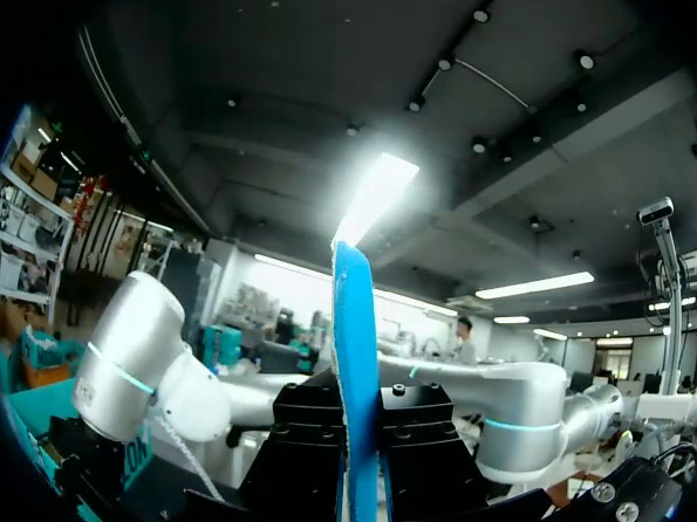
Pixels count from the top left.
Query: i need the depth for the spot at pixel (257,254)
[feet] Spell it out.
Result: Sixteen feet
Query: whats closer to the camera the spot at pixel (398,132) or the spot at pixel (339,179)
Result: The spot at pixel (398,132)
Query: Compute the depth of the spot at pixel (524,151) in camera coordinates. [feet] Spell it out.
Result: Five feet
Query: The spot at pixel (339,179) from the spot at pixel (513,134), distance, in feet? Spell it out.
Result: Six feet
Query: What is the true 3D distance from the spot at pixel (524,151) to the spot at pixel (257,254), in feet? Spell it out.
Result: Sixteen feet
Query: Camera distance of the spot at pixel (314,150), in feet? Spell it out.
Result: Eight feet
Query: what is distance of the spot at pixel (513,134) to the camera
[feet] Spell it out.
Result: Five feet
